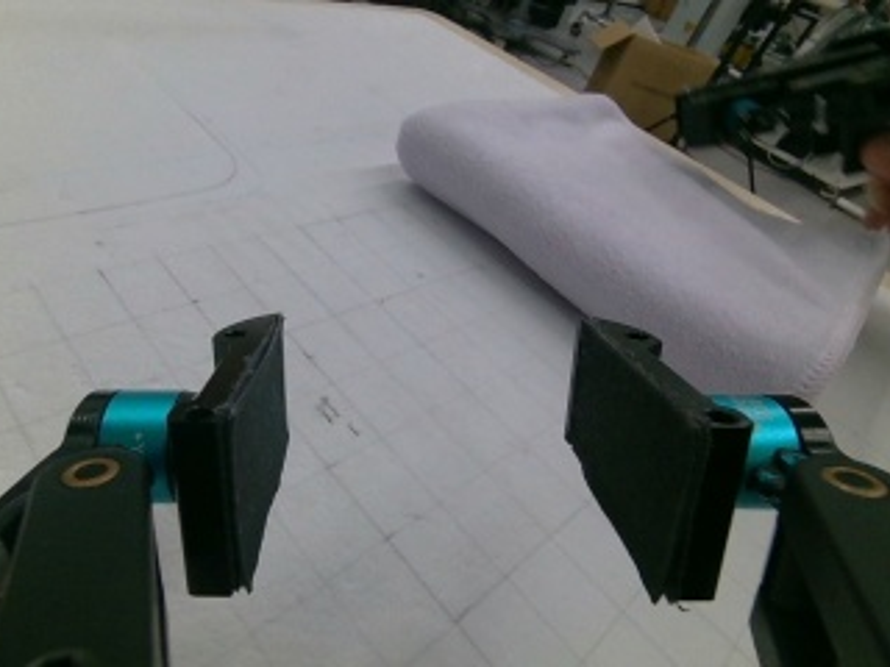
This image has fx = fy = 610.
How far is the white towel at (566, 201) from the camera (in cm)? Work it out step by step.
Physical size ~ 18.9 cm
Edges: (408, 123), (851, 342)
Size in the image = sqrt((851 - 408)**2 + (342 - 123)**2) = 494 px
Distance = focal length * physical size / size in the image = 610 * 18.9 / 494 = 23.3 cm
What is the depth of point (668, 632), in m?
0.150
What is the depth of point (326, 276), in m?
0.219
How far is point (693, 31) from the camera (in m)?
3.421
